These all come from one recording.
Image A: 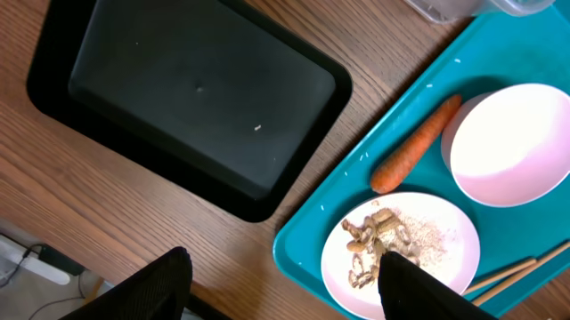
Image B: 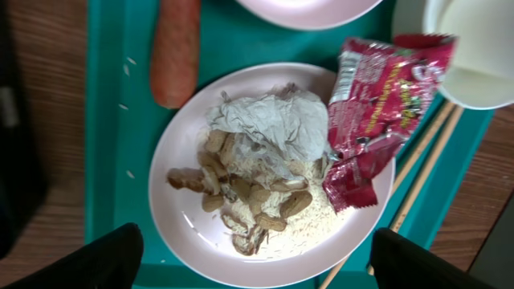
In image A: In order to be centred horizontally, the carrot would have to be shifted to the left.
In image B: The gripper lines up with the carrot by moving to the left.
